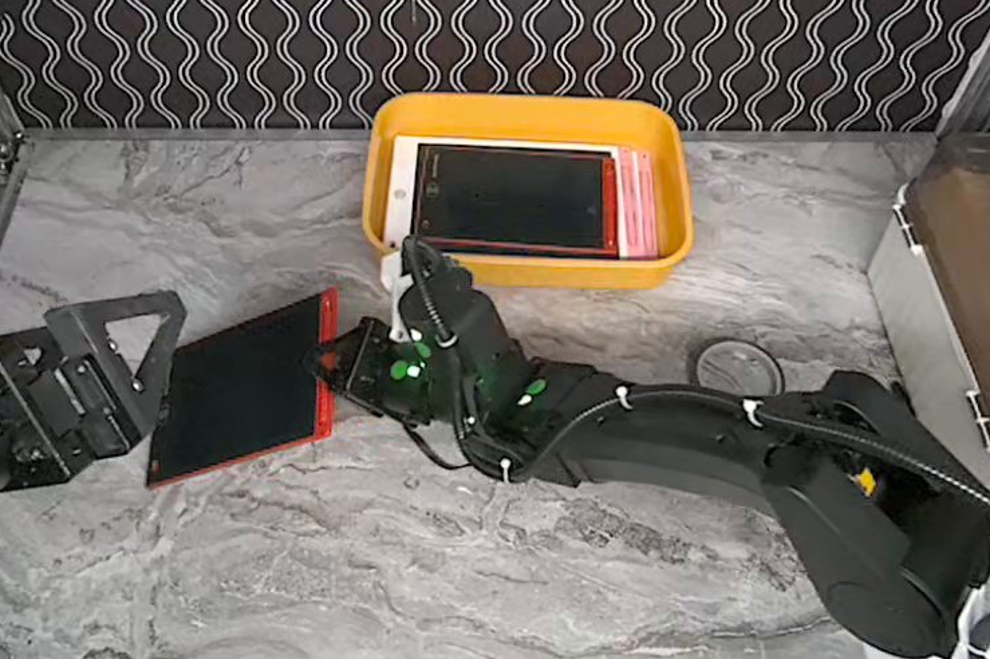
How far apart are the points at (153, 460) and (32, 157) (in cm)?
46.6
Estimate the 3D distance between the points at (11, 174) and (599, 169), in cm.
70.6
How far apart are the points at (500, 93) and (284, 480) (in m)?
0.536
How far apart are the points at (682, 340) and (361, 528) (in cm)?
38.6
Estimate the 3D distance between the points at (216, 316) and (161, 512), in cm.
22.2
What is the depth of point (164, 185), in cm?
117.7
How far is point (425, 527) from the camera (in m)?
0.918
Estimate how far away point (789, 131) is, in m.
1.265
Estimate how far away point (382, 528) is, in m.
0.918
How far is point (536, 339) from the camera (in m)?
1.054
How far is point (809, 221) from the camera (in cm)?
115.6
